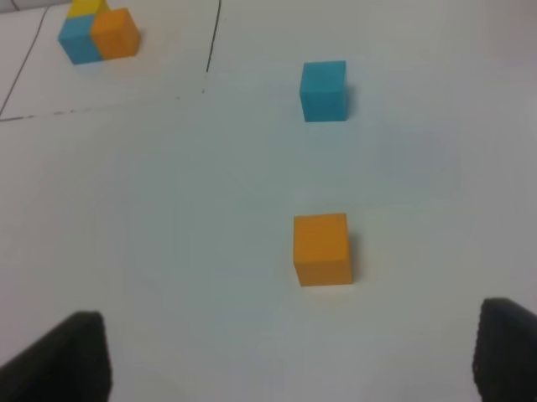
I need the width of the light blue cube at pixel (323,90). (Unit: inches)
about 1.7 inches
Quick check: how far is the light blue cube at pixel (323,90) from the orange cube at pixel (321,248)? (Unit: inches)
about 6.4 inches
